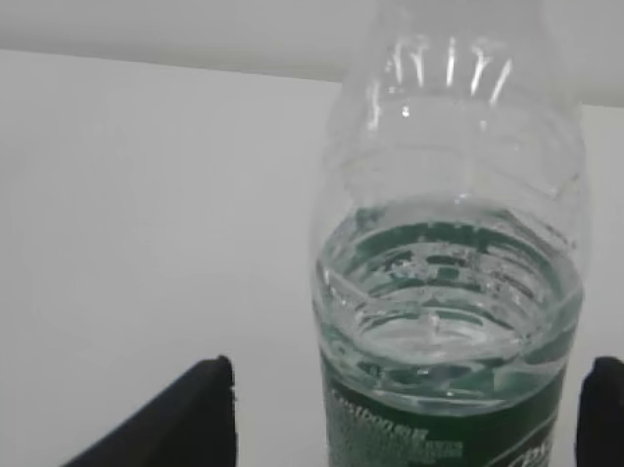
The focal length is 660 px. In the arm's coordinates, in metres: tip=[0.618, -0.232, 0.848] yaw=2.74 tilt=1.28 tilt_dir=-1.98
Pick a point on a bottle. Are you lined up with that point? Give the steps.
Bottle: at (450, 231)
Where the gripper would land, going straight down: (400, 451)
Offset right in the picture ≈ 0.028 m
Offset up in the picture ≈ 0.165 m
Picture right, in the arm's axes = (cos(yaw), sin(yaw)) = (cos(2.74), sin(2.74)) = (-0.920, 0.391)
Picture up, in the arm's axes = (-sin(yaw), cos(yaw)) = (-0.391, -0.920)
Move = offset right · picture right + offset up · picture up = 0.028 · (-0.920, 0.391) + 0.165 · (-0.391, -0.920) = (-0.090, -0.141) m
Goal = tip + move = (0.618, -0.232) + (-0.090, -0.141) = (0.528, -0.373) m
Distance to move = √((-0.090)² + (-0.141)²) = 0.167 m
Lined up (within 0.02 m)? 0.167 ≥ 0.02, so no
